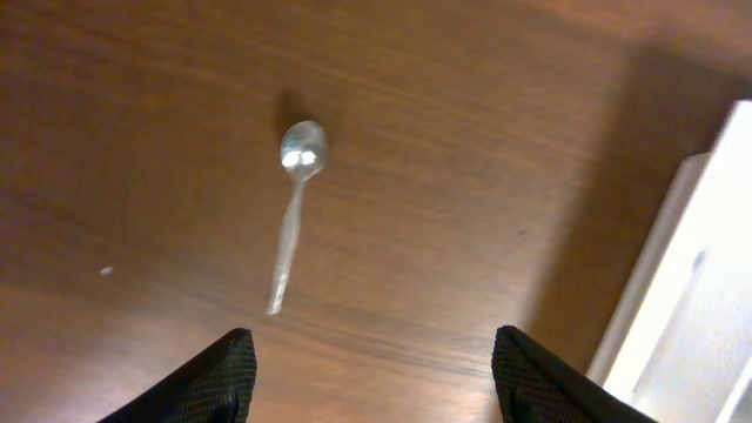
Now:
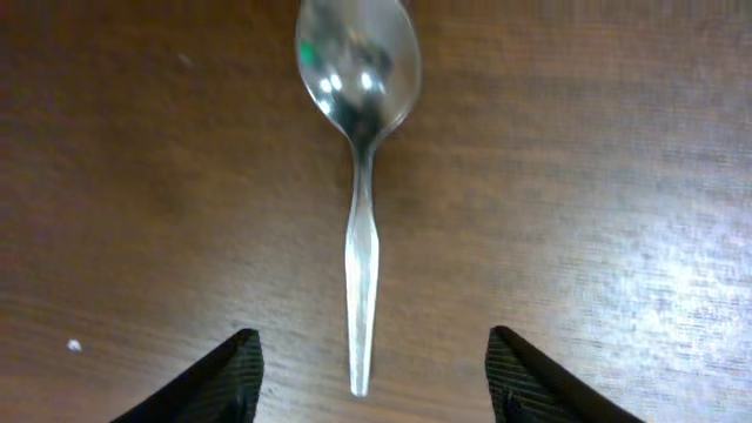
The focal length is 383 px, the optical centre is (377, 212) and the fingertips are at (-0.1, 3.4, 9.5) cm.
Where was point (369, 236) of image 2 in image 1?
[295, 225]
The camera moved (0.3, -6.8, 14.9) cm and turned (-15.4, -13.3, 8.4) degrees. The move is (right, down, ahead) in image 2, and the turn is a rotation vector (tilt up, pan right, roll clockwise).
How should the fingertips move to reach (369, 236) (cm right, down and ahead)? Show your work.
In image 1: (295, 225)
Lens distortion: small
Corrected for the turn = (295, 225) rotated by (15.4, 13.3, -8.4) degrees = (380, 127)
Disparity in y = 127 - 236 = -109 px
Pixels from centre = 127 - 212 = -85 px
Depth = (focal length * move down - pixels from centre * move ahead) / disparity = (383 * (-6.8) - (-85) * 14.9) / (-109) = (-2604.4 - (-1266.5)) / (-109) = -1337.9 / (-109) = 12.3 cm
Right of the camera = (x - centre x) * depth / focal length = (369 - 377) * 12.3 / 383 = -0.3 cm
Down from the camera = (y - centre y) * depth / focal length = (236 - 212) * 12.3 / 383 = 0.8 cm
From the fingertips = (right, down, depth) - fingertips = (-0.3, 0.8, 12.3) - (-0.1, 3.4, 9.5) = (-0.2, -2.6, 2.8) cm
Between the fingers? no
